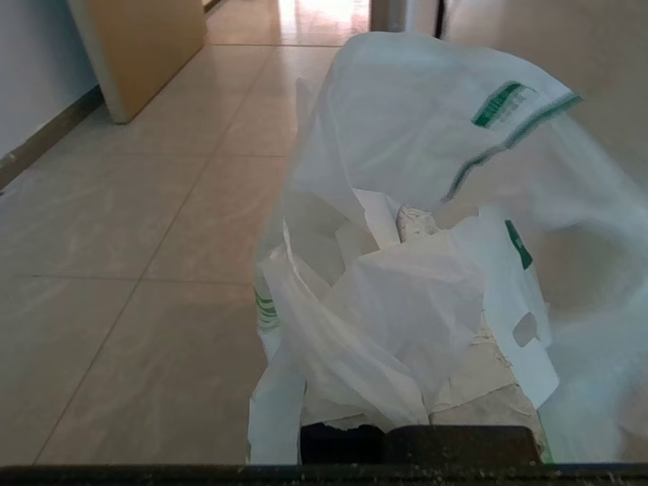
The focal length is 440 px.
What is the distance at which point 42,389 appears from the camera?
2.912ft

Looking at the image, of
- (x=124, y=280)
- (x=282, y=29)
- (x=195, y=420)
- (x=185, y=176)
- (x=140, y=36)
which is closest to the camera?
(x=195, y=420)

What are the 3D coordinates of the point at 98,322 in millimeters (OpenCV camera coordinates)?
(-503, 178, 1013)

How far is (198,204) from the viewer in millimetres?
1348

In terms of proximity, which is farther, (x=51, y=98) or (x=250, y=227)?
(x=51, y=98)

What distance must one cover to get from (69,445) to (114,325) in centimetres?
26.8

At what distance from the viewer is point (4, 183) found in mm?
1448

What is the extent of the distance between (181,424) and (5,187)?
1097mm

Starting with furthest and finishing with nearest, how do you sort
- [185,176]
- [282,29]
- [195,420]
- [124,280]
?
[282,29] > [185,176] > [124,280] > [195,420]

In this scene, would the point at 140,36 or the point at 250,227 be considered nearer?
the point at 250,227

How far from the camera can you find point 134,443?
79.7 centimetres

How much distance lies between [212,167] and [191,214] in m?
0.257

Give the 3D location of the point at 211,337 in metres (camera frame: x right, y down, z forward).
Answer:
(-0.244, 0.206, 0.970)

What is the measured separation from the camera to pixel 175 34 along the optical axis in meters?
2.143

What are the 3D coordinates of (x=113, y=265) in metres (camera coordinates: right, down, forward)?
(-0.537, 0.058, 1.153)

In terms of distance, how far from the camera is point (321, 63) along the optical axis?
7.399ft

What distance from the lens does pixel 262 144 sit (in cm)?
162.2

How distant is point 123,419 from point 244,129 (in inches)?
46.31

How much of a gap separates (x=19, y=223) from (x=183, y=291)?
0.597 m

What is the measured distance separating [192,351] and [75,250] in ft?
1.666

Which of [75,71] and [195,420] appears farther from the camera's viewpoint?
[75,71]

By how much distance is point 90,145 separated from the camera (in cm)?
164.8

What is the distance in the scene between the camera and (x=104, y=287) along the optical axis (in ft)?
3.592
